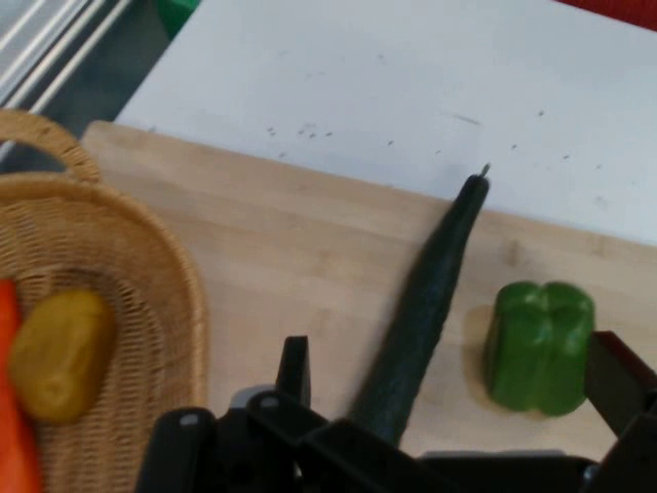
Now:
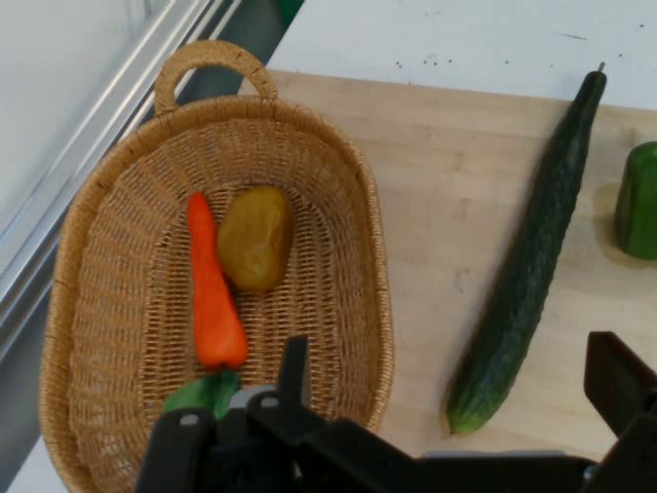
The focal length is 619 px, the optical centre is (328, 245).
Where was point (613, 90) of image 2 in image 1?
[500, 191]
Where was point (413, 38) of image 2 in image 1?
[292, 101]
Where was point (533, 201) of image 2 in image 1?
[394, 327]
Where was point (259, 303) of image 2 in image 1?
[65, 429]
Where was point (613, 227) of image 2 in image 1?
[481, 361]
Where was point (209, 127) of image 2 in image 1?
[21, 204]
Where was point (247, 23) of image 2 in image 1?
[119, 47]
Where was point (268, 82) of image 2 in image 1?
[86, 164]
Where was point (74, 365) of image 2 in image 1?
out of view
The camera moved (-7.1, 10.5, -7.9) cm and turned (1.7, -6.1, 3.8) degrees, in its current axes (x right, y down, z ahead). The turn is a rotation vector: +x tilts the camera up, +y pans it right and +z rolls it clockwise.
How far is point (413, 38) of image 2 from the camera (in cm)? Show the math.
Match in image 1: (292, 101)
Lens distortion: small
Without the rotation = (292, 101) rotated by (-1.7, 6.1, -3.8) degrees = (349, 121)
Shift in y = 121 - 38 = 83 px
Pixels from centre = 121 - 245 = -124 px
Depth = (focal length × move down - pixels from centre × move ahead) / shift = (619 × 10.5 - (-124) × (-7.9)) / 83 = (6499.5 - 979.6) / 83 = 5519.9 / 83 = 66.5 cm
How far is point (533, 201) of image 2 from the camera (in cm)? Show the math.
Match in image 1: (394, 327)
Lens distortion: small
Without the rotation = (394, 327) rotated by (-1.7, 6.1, -3.8) degrees = (468, 341)
Shift in y = 341 - 201 = 140 px
Pixels from centre = 341 - 245 = 96 px
Depth = (focal length × move down - pixels from centre × move ahead) / shift = (619 × 10.5 - 96 × (-7.9)) / 140 = (6499.5 - (-758.4)) / 140 = 7257.9 / 140 = 51.8 cm
